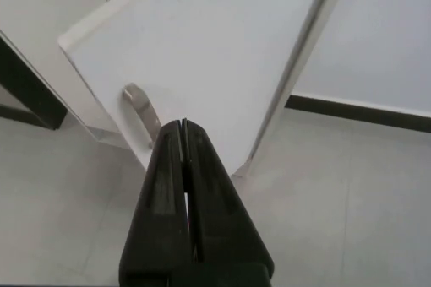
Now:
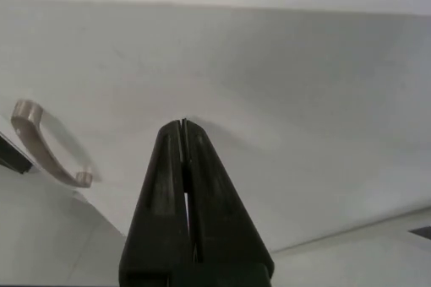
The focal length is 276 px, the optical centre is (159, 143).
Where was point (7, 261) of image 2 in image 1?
[53, 200]
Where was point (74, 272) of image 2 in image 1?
[110, 202]
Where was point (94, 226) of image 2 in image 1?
[121, 165]
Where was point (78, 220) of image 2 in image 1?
[107, 162]
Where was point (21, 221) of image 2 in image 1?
[60, 169]
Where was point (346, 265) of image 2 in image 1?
[347, 168]
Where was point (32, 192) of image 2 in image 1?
[65, 145]
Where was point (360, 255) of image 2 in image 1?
[359, 158]
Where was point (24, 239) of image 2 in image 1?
[64, 182]
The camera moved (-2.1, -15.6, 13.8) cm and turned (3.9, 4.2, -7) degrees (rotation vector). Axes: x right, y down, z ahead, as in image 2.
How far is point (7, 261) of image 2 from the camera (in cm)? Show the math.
In image 1: (53, 200)
Lens distortion: small
Corrected for the turn = (53, 200) rotated by (-3.9, -4.2, 7) degrees = (20, 207)
Shift in y = 207 - 261 = -54 px
Pixels from centre = 207 - 143 = 64 px
Depth = (focal length * move down - pixels from centre * move ahead) / shift = (276 * (-15.6) - 64 * 13.8) / (-54) = (-4305.6 - 883.2) / (-54) = -5188.8 / (-54) = 96.1 cm
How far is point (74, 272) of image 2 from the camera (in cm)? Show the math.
In image 1: (110, 202)
Lens distortion: small
Corrected for the turn = (110, 202) rotated by (-3.9, -4.2, 7) degrees = (80, 215)
Shift in y = 215 - 272 = -57 px
Pixels from centre = 215 - 143 = 72 px
Depth = (focal length * move down - pixels from centre * move ahead) / shift = (276 * (-15.6) - 72 * 13.8) / (-57) = (-4305.6 - 993.6) / (-57) = -5299.2 / (-57) = 93.0 cm
